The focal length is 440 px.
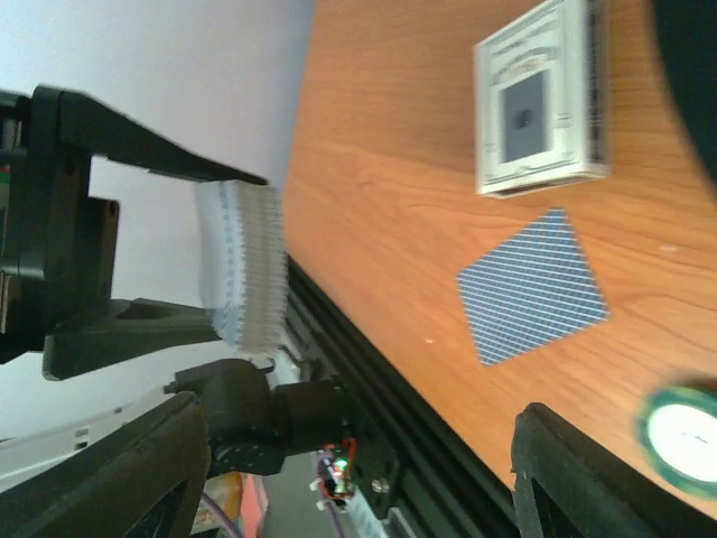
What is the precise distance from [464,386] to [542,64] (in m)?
0.19

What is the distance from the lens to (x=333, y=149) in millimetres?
455

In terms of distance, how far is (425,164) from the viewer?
1.062ft

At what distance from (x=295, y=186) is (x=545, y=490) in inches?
20.03

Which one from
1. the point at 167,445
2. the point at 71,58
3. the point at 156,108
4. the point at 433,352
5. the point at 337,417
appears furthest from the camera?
the point at 156,108

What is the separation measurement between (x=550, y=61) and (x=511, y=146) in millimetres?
43

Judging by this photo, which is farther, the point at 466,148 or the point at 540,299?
the point at 466,148

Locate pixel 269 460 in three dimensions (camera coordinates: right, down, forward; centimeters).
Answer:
(-7.2, 15.4, 35.1)

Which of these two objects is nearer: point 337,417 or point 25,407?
point 337,417

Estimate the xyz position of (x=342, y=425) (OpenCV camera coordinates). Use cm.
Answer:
(-1.5, 14.1, 39.3)

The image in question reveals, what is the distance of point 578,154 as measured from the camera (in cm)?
19.7

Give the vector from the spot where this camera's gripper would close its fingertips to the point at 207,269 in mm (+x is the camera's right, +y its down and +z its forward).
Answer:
(-68, -33, 100)

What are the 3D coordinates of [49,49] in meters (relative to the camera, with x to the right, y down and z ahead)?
(-0.325, -0.230, 0.457)

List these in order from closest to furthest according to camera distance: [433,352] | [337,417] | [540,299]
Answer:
[540,299], [433,352], [337,417]

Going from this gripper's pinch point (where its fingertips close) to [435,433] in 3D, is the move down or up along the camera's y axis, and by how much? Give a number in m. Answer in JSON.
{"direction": "down", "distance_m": 0.084}

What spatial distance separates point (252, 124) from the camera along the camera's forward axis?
22.68 inches

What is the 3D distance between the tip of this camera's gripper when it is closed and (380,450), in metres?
0.28

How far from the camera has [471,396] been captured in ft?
0.91

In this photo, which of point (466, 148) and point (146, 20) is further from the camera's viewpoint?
point (146, 20)

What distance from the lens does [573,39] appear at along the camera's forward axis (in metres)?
0.20

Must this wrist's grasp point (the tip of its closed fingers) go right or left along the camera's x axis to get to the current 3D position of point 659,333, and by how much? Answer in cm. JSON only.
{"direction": "right", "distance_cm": 12.5}

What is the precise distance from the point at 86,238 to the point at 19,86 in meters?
0.40

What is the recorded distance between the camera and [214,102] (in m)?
0.55

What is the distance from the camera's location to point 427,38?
0.33 meters

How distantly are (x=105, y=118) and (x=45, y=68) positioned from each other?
1.357 feet

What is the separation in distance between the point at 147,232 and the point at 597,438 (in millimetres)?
549

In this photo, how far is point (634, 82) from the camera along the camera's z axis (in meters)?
0.19
